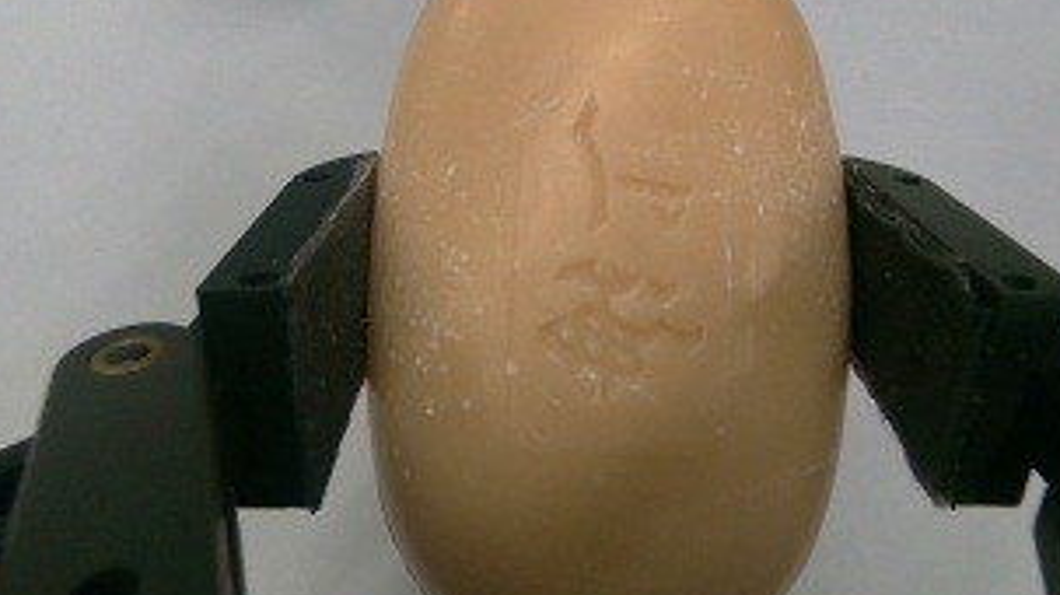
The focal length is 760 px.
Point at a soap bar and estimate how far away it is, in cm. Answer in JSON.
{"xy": [610, 267], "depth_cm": 8.2}
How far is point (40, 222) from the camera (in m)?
0.178
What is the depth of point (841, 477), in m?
0.166
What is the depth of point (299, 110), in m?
0.187
